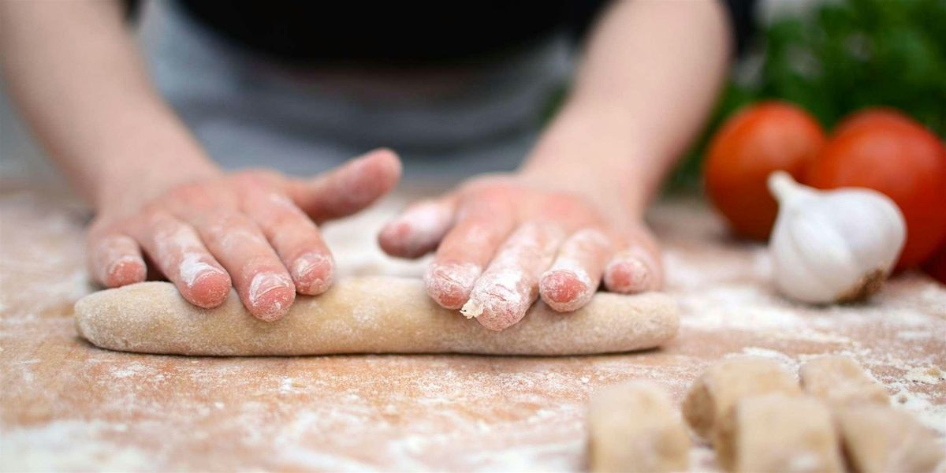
Length of the straight line joining the garlic bulb seen at (832,240) and the red tomato seen at (757,161)? Report lengths in cm. A rough figure will do. Write numbers in words. Answer: Twelve centimetres.
dist the dough roll seen at (363,325) to point (869,76)? Report lengths in cm. A rough figure will do. Write numbers in words. Answer: Forty-seven centimetres.
camera to the red tomato seen at (757,161) distance pls
Report lengths in cm. A rough figure will do. Write numbers in words. Answer: Sixty-four centimetres.
When you look at this photo, can you tell me which of the two, point (168,65) or the dough roll seen at (363,325), is positioned farther away from the camera that took it? Answer: Point (168,65).
Next, the distance between point (821,36) and point (89,165). Report lengths in cm. A rough figure will do. Write numbers in words. Answer: Fifty centimetres.
Order point (89,165) and point (821,36) by distance to the camera: which is closest? Answer: Point (89,165).
Please tell me the depth of point (869,76) as seen from the camera. Report lengths in cm. A rough figure will do. Write numbers in words. Answer: Seventy-nine centimetres.
Could you estimate how far the garlic bulb seen at (832,240) is from the camera? Report lengths in cm. A rough figure will do. Write numbers in words. Answer: Fifty-two centimetres.
